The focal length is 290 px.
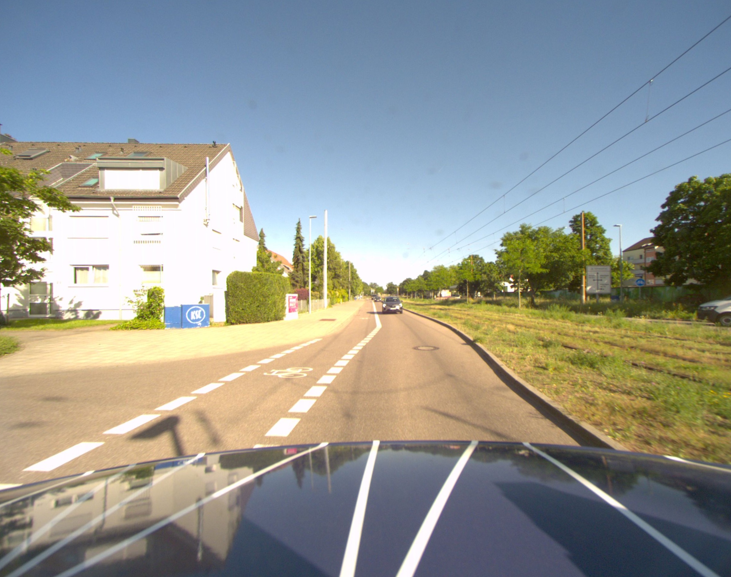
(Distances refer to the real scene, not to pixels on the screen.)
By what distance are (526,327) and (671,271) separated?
18.7m

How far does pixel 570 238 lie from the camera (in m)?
33.1

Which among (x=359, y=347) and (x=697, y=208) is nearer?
(x=359, y=347)

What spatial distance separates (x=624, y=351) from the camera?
8.61 m

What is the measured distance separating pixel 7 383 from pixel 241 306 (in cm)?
843

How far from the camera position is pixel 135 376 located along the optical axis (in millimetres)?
6661

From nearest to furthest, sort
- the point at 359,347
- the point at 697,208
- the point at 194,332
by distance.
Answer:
the point at 359,347
the point at 194,332
the point at 697,208

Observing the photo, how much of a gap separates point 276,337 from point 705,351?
1466 cm

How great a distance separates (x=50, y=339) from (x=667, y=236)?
39328 millimetres

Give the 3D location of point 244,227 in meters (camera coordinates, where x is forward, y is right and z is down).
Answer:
(24.97, -10.12, -5.05)

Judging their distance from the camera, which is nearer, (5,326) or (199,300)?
(5,326)

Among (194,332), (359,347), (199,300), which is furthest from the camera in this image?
(199,300)

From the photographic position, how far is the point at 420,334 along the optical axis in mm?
13805

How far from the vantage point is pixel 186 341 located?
1101 centimetres

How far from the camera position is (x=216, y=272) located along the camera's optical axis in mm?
20292

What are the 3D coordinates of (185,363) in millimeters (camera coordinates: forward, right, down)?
(7891, -4777, 1987)

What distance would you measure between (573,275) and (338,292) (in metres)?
34.0

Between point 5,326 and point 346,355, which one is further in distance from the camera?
point 5,326

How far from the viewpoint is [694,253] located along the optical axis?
2144 cm

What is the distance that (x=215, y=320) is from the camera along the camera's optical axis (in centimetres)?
1461

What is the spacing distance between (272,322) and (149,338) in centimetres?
627

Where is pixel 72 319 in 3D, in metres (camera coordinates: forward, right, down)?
(17.17, -16.58, 1.78)

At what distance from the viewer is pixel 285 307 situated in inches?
708
